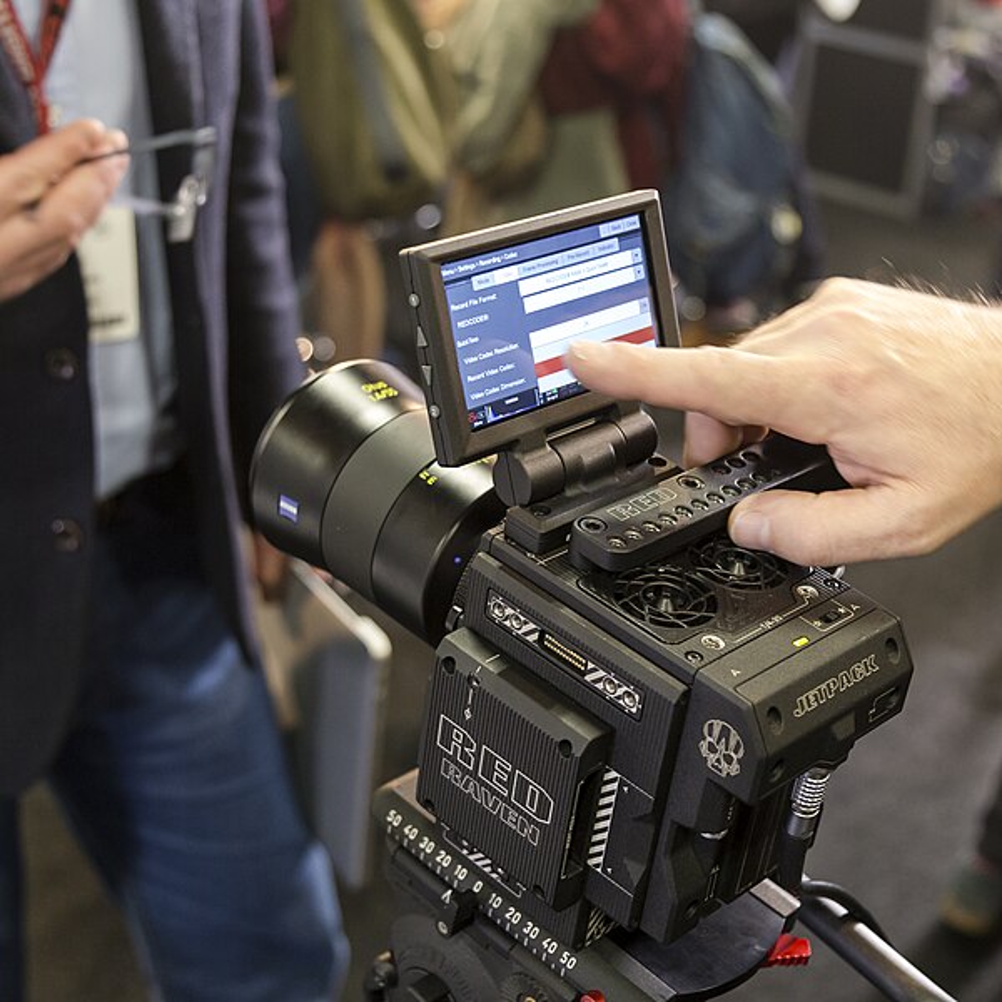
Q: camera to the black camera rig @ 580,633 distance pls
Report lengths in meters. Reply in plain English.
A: About 1.07 m.
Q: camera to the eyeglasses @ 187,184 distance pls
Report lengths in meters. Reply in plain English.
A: About 1.57 m.
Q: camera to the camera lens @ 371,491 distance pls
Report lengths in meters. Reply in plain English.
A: About 1.20 m.
